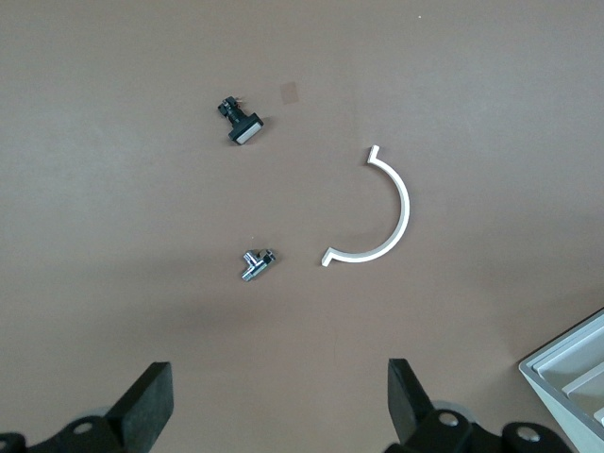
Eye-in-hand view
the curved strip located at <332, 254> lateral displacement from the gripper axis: 5 centimetres right
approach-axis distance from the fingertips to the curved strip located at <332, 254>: 40 centimetres
